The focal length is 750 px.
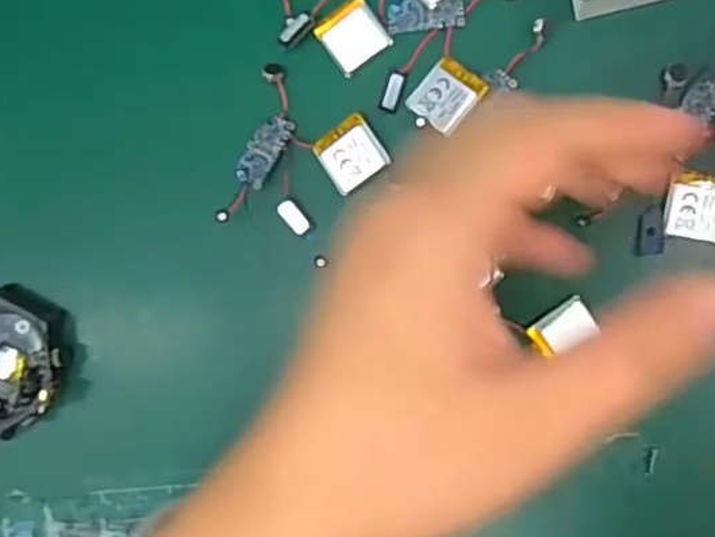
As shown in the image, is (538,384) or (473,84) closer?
(538,384)

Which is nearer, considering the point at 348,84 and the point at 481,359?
the point at 481,359

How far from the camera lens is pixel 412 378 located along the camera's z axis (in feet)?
0.54

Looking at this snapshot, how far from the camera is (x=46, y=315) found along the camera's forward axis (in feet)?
0.98

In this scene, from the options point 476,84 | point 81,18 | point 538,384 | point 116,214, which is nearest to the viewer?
point 538,384

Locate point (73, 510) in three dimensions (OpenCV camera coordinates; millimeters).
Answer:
(-109, 94, 303)

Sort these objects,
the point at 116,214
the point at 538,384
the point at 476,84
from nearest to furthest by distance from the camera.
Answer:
the point at 538,384 → the point at 476,84 → the point at 116,214

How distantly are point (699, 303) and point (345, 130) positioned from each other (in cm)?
15.5

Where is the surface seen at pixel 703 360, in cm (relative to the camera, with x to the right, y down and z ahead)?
(7.1, 1.9, 14.9)

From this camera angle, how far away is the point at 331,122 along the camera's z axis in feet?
0.92

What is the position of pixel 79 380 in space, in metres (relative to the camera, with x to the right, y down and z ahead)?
(-0.110, 0.045, 0.312)

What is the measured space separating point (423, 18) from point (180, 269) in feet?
0.73

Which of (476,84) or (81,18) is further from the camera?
(81,18)

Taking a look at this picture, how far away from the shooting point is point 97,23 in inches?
14.96

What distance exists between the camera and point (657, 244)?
246 millimetres

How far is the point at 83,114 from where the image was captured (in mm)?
399

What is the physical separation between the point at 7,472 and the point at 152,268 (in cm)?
14.3

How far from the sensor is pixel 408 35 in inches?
10.71

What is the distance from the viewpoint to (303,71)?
0.28 metres

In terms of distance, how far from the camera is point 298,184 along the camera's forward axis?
0.28 meters

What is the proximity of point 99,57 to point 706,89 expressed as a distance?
0.29 meters

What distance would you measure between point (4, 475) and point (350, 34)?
0.22m

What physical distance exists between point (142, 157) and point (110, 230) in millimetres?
44
